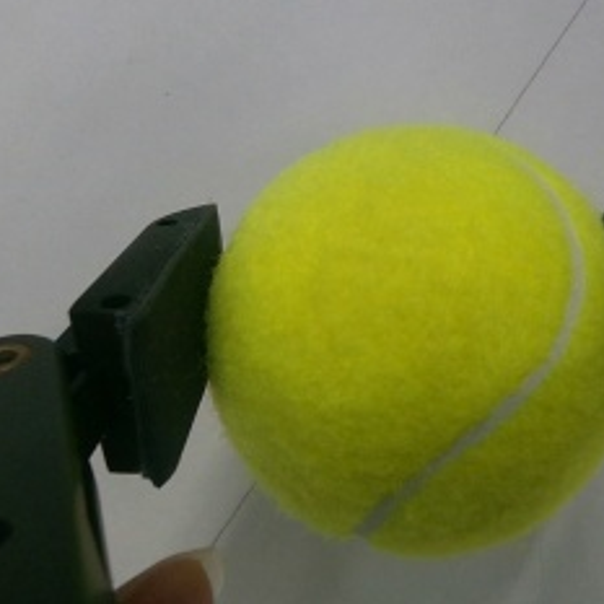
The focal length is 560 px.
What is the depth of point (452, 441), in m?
0.077
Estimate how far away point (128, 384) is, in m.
0.076
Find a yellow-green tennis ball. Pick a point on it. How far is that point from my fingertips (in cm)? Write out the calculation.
Where the fingertips would meet: pixel (398, 268), depth ≈ 10.8 cm
Yellow-green tennis ball: pixel (421, 304), depth ≈ 7.8 cm
Forward = object depth - fingertip depth = 7.8 - 10.8 = -3.0 cm
Right of the fingertips ≈ 0.2 cm
Down from the fingertips ≈ 0.6 cm
Distance = √(forward² + right² + down²) = √((-3.0)² + 0.2² + 0.6²) = 3.1 cm
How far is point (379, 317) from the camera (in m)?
0.078
